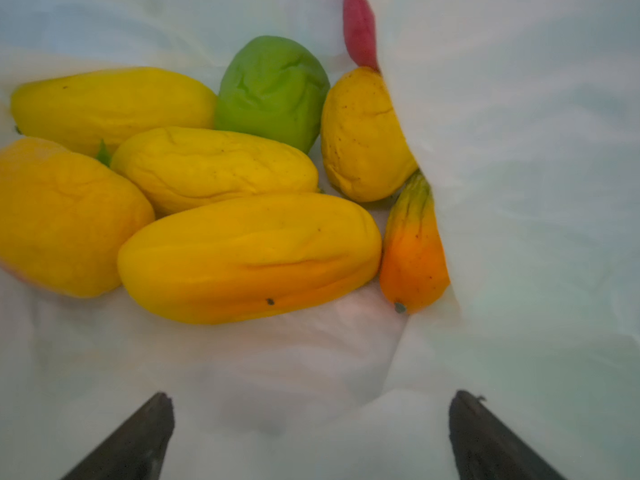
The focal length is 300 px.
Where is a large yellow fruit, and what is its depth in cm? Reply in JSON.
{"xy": [260, 256], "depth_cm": 13.0}
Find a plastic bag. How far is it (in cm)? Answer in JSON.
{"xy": [338, 375], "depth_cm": 14.8}
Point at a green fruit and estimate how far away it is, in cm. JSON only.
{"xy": [275, 83], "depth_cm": 16.4}
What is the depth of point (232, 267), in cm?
12.9
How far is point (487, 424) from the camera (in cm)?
7.7
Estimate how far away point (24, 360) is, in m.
0.14
